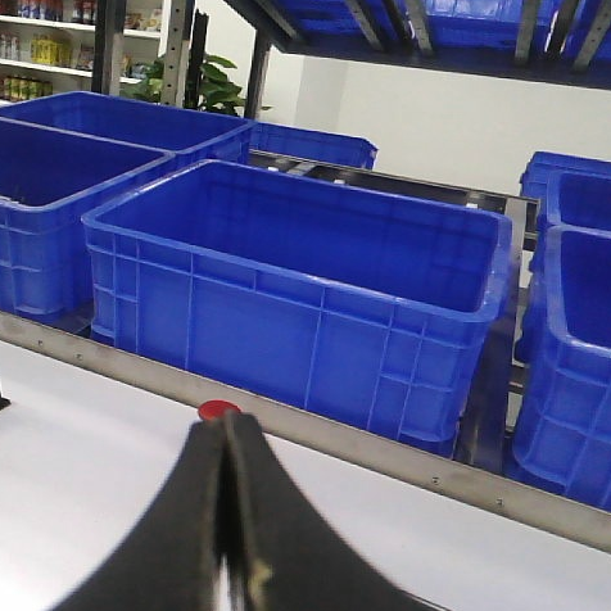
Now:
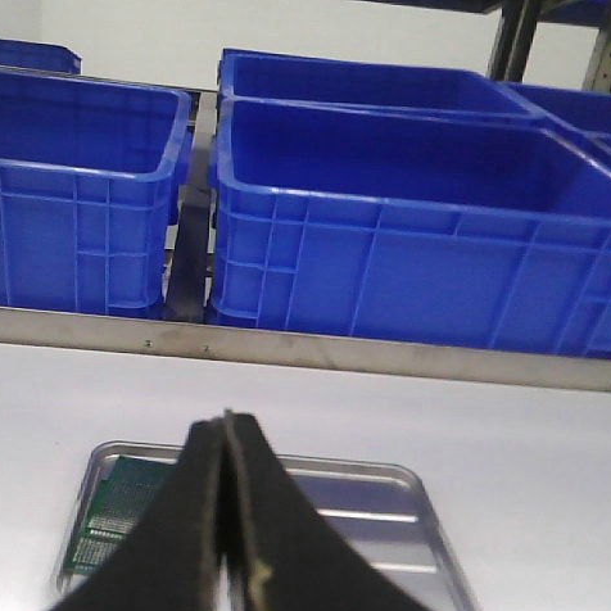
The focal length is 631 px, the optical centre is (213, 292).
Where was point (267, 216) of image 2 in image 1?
[603, 380]
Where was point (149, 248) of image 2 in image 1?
[455, 384]
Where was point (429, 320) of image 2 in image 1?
out of view
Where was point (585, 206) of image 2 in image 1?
out of view
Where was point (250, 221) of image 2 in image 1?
[581, 381]
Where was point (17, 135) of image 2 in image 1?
[327, 240]
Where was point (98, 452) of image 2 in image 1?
hidden
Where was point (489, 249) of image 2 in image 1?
out of view
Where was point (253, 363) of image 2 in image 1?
[554, 533]
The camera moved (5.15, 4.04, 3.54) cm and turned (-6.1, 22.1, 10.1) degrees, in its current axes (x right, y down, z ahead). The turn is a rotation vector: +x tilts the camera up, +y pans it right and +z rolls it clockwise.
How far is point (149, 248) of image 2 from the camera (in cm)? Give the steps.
Same point in image 1: (455, 384)
Lens distortion: small
With the camera's turn undone = (455, 384) rotated by (6.1, -22.1, -10.1) degrees = (206, 292)
Disparity in x = 206 − 149 = 57 px
Pixels from centre = 206 − 213 = -7 px
Depth = (focal length × move right − pixels from centre × move ahead) ÷ disparity = (631 × 5.15 − (-7) × 3.54) ÷ 57 = (3249.65 − (-24.78)) ÷ 57 = 3274.43 ÷ 57 = 57.4 cm
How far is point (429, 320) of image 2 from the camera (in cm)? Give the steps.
Same point in image 1: out of view, so can't triangulate
Estimated depth ≈ 61.1 cm
